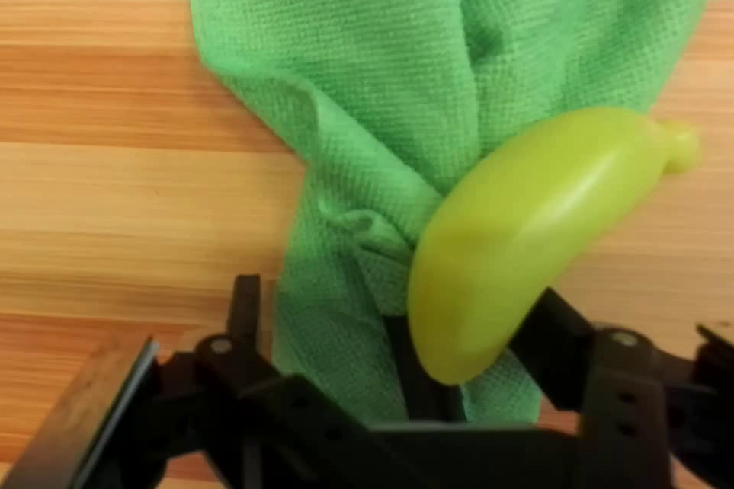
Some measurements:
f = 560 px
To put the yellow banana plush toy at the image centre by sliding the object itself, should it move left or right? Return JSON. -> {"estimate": "left"}
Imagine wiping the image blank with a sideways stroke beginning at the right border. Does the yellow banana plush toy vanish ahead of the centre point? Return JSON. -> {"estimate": "yes"}
